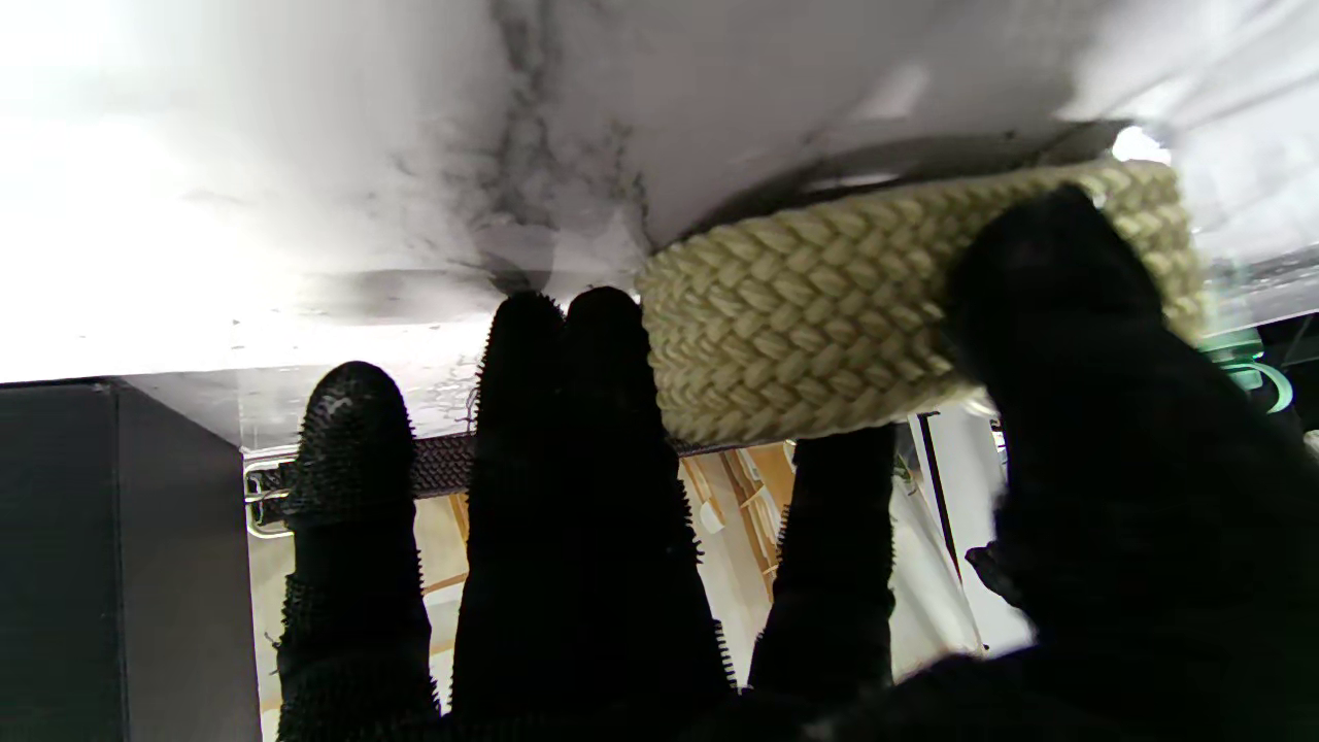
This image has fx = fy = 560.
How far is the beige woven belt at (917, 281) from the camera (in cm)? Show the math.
Real size ≈ 3.2 cm
Opposite edges: (897, 188), (943, 401)
Size in pixels = √((943 - 897)² + (401 - 188)²) = 218 px
Distance from the camera = focal length · real size / size in pixels = 560 · 3.2 / 218 = 8.2 cm
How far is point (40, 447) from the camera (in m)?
0.12
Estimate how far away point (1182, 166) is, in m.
0.12
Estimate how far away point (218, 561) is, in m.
0.20
